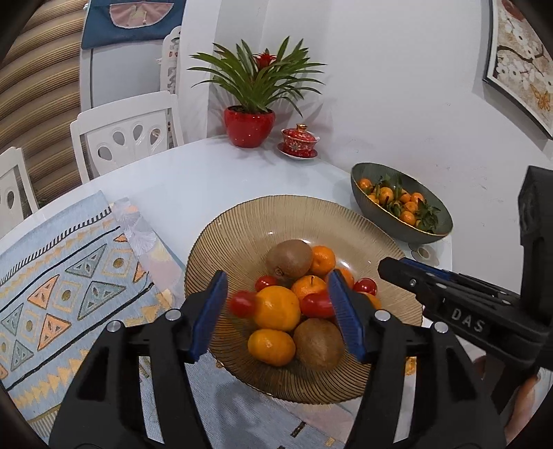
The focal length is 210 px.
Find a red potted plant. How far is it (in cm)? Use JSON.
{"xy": [249, 126], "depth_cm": 54.3}
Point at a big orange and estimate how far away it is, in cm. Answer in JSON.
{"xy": [277, 307], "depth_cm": 19.8}
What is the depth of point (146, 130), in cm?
52.9
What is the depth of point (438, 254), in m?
0.38
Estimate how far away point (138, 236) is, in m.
0.27
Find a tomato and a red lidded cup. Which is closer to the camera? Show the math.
Tomato: pixel (242, 304), depth ≈ 18.2 cm
Red lidded cup: pixel (299, 142), depth ≈ 53.8 cm
Compare the depths: 18.2 < 53.8
Closer: tomato
